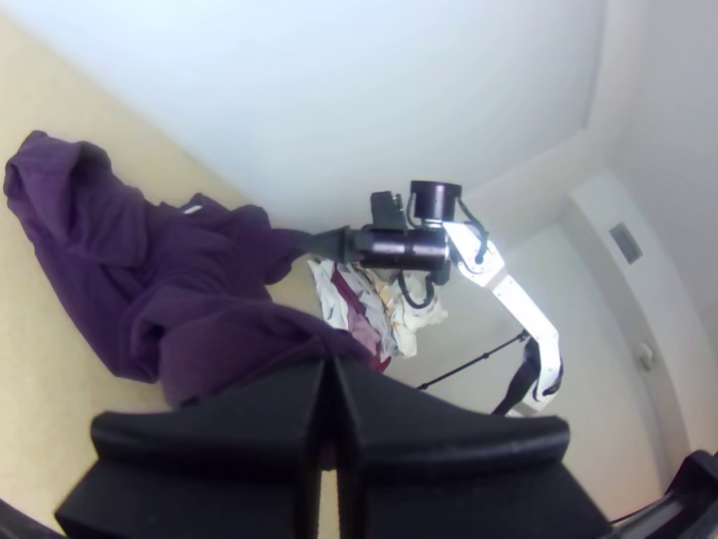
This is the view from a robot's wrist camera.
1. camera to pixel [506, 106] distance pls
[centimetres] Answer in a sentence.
Pixel [506, 106] has a depth from the camera of 92.8 cm.
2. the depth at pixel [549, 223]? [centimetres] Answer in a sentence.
In camera coordinates, pixel [549, 223] has a depth of 203.2 cm.
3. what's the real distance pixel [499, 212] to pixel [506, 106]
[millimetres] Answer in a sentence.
Pixel [499, 212] and pixel [506, 106] sit about 707 mm from each other.
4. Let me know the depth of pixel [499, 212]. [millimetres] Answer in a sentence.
Along the camera's viewing axis, pixel [499, 212] is 1561 mm out.
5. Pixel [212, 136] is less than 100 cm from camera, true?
Yes.
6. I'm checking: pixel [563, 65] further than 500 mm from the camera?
Yes.
